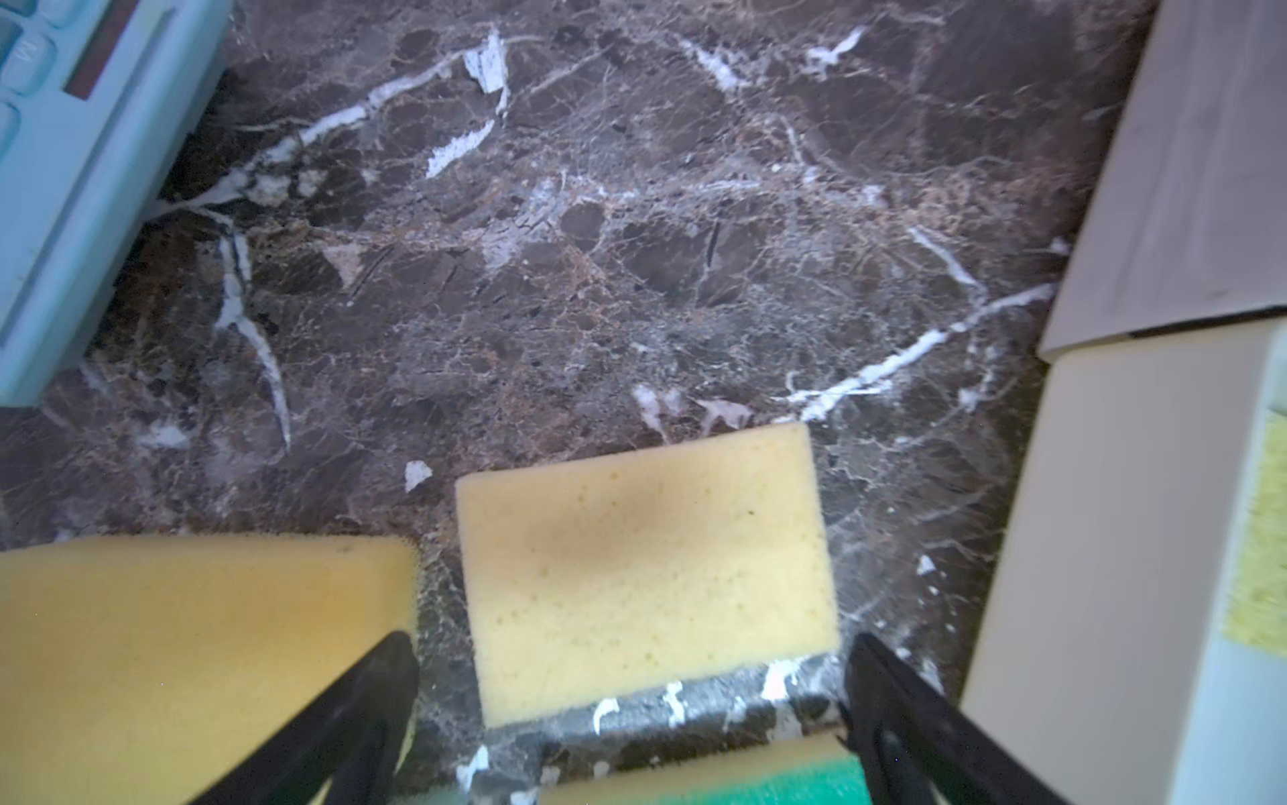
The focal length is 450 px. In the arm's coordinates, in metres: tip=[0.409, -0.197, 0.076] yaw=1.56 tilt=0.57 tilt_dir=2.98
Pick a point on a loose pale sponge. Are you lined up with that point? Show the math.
Loose pale sponge: at (647, 557)
Spot straight below the gripper: (615, 590)
Gap right in the picture ≈ 0.010 m
Gap up in the picture ≈ 0.009 m
Picture right, in the arm's axes = (cos(yaw), sin(yaw)) = (cos(1.56), sin(1.56)) = (0.011, 1.000)
Picture up, in the arm's axes = (-sin(yaw), cos(yaw)) = (-1.000, 0.011)
Move = gap right × picture right + gap up × picture up = 0.010 × (0.011, 1.000) + 0.009 × (-1.000, 0.011) = (-0.009, 0.010) m
Target = tip + move = (0.409, -0.197) + (-0.009, 0.010) = (0.400, -0.187) m
Distance to move = √((-0.009)² + 0.010²) = 0.013 m
Lined up (within 0.02 m)? 0.013 < 0.02, so yes
